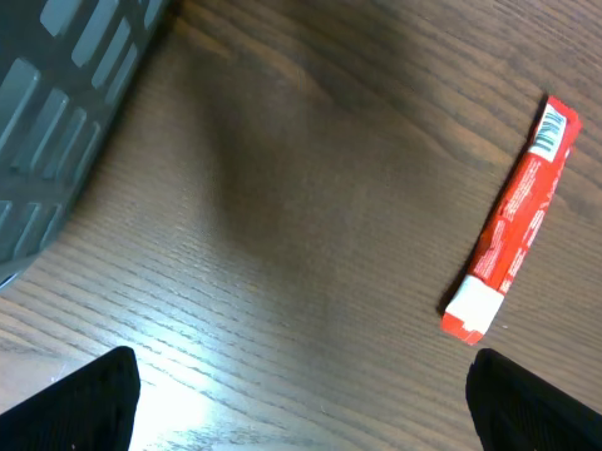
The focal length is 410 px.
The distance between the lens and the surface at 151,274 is 22 centimetres.
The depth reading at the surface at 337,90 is 23 centimetres.
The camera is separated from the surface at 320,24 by 23 centimetres.
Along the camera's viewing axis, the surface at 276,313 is 23 centimetres out.
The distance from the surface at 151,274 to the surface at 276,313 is 7 centimetres.
